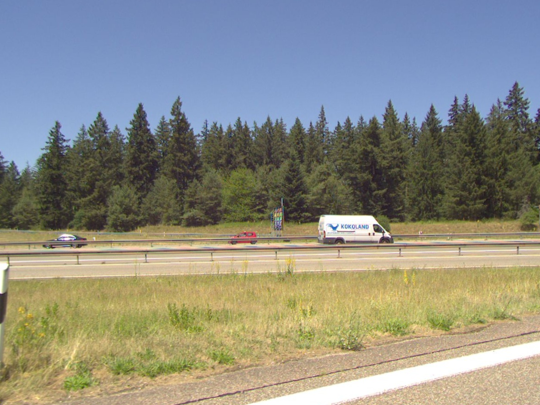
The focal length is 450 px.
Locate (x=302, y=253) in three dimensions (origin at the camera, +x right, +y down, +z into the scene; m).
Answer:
(2.17, 3.41, 31.37)

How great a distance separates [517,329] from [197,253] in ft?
87.6

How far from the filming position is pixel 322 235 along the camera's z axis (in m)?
38.6

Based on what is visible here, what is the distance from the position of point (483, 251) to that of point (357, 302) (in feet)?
90.6

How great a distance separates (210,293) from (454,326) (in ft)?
16.1

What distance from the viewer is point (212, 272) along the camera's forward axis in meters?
17.3

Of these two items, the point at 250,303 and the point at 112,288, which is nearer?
the point at 250,303

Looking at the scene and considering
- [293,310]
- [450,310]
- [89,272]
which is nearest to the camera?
[293,310]

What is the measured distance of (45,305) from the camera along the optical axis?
789 cm

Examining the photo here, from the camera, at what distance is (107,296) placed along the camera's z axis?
30.1ft

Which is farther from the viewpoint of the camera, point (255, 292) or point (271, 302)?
point (255, 292)

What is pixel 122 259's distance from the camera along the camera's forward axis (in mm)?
28594

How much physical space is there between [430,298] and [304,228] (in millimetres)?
30092

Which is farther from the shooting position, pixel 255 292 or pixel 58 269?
pixel 58 269

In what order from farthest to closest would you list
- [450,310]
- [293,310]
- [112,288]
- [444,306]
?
[112,288] → [444,306] → [450,310] → [293,310]

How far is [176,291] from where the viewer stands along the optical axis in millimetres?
10204

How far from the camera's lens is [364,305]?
7.41 meters

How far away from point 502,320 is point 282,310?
3.39 m

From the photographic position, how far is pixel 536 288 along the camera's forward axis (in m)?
10.1

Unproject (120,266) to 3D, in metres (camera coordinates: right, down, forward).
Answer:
(-7.59, 3.12, 22.46)

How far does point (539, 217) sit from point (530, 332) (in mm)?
35071

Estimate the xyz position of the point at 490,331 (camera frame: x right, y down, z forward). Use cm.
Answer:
(301, 170, 631)

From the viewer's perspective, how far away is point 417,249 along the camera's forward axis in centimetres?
3410
